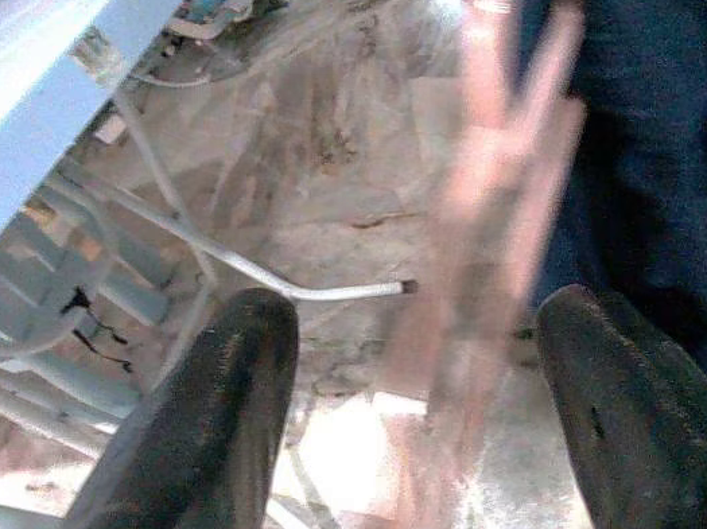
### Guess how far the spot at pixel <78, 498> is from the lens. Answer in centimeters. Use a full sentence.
In camera coordinates, the spot at pixel <78, 498> has a depth of 5.7 centimeters.

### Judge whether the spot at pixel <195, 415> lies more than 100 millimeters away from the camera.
Nope

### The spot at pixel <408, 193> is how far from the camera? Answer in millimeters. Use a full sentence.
Measured from the camera, the spot at pixel <408, 193> is 1173 millimeters away.

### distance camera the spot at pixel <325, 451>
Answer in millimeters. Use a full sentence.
The spot at pixel <325, 451> is at a depth of 898 millimeters.

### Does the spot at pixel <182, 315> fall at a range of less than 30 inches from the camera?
Nope

